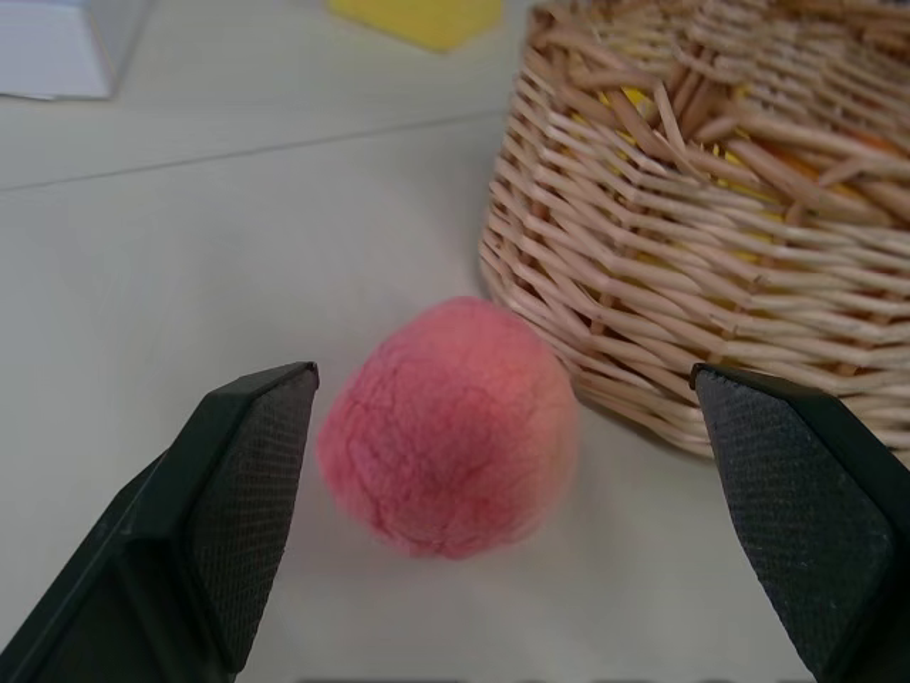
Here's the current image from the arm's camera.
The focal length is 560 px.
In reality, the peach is 2.3 in wide.
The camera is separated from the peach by 5.0 in.
